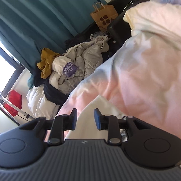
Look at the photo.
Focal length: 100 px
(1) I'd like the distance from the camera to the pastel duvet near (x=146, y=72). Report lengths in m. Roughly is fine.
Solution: Close to 0.19 meters.
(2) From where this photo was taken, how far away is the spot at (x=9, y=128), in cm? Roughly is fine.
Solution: The spot at (x=9, y=128) sits about 70 centimeters away.
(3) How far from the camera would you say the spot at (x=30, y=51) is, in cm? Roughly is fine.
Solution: Estimated at 95 centimeters.
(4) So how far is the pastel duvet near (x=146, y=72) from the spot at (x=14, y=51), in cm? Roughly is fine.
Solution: Roughly 119 centimeters in a straight line.
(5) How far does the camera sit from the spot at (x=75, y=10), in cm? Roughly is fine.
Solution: Close to 100 centimeters.
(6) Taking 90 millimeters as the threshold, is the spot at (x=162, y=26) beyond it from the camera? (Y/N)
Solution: Y.
